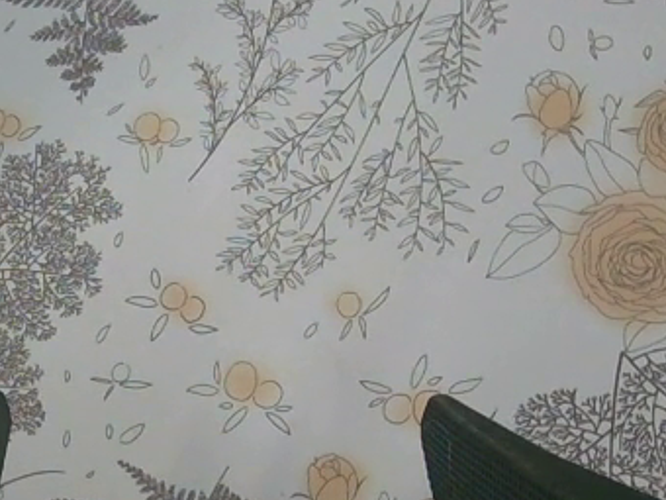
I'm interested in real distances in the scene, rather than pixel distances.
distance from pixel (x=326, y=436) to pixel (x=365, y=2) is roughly 5.7 inches
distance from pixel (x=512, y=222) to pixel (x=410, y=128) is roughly 1.8 inches
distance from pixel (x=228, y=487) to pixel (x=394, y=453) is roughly 2.1 inches
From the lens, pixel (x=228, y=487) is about 9.6 inches away.
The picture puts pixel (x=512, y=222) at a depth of 10.0 inches.
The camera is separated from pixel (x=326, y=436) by 9.6 inches.
